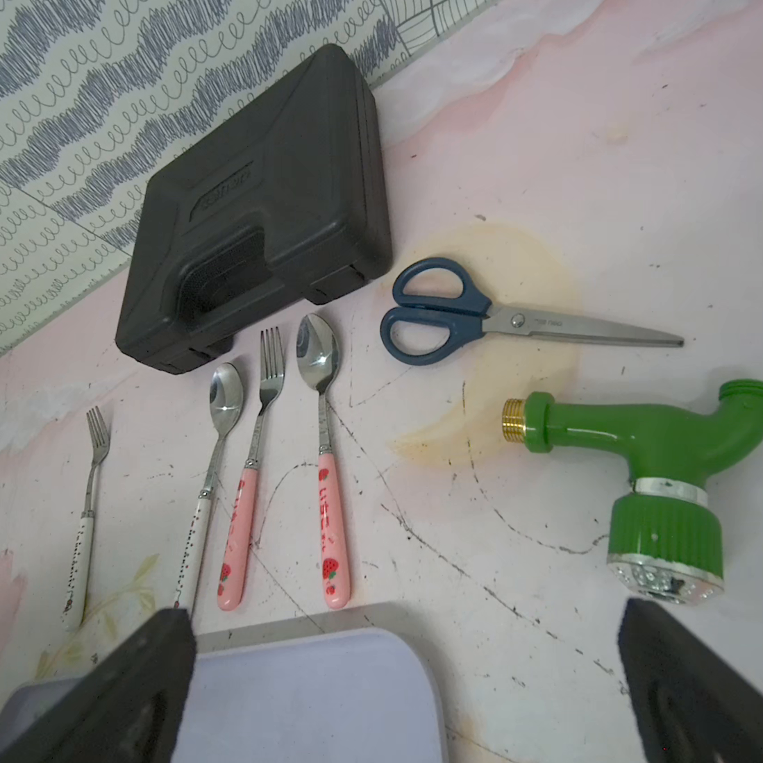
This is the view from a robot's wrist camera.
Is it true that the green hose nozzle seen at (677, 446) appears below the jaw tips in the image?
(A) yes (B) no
(B)
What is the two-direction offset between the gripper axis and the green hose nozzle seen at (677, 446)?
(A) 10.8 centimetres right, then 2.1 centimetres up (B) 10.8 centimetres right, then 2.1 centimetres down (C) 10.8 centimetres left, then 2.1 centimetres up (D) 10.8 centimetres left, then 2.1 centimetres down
(B)
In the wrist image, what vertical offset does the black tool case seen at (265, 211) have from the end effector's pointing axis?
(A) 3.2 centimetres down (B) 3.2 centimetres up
(B)
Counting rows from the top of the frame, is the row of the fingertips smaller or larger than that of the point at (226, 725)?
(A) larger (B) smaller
(B)
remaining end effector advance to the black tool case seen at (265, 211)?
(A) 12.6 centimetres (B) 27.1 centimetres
(B)
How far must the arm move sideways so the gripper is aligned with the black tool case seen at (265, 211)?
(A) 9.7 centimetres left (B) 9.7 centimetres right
(A)
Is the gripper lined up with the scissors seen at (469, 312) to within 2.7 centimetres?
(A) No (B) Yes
(A)
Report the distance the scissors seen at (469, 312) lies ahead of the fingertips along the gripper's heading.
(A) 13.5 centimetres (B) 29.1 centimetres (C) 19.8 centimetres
(C)
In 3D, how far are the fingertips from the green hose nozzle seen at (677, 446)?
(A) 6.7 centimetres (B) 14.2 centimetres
(B)
